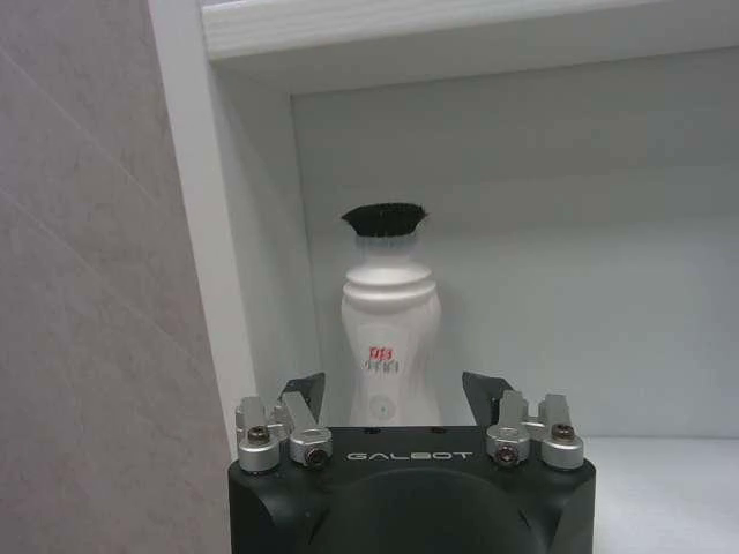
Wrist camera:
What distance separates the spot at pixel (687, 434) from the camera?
The spot at pixel (687, 434) sits about 25.2 centimetres away.
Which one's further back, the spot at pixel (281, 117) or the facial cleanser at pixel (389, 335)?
Probably the spot at pixel (281, 117).
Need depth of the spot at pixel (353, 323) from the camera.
Maybe 19.5 centimetres.
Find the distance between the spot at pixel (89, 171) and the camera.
It's about 27.9 centimetres away.
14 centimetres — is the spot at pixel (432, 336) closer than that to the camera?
no
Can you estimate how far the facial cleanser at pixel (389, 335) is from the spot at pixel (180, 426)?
Close to 20.3 centimetres.
